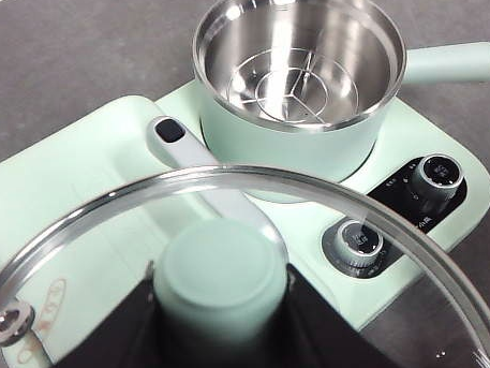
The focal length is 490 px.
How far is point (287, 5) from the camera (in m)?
0.411
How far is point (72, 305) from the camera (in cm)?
31.6
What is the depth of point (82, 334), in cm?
30.3
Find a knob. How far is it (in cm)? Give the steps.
Location: (357, 244)
Endpoints: (335, 234), (377, 255)
Size in pixels = √((377 − 335)² + (255 − 234)²) = 47 px
True size ≈ 3.2 cm
Depth = focal length × true size / size in pixels = 490 × 3.2 / 47 = 33.4 cm
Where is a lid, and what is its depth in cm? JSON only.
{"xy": [166, 305], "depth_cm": 9.8}
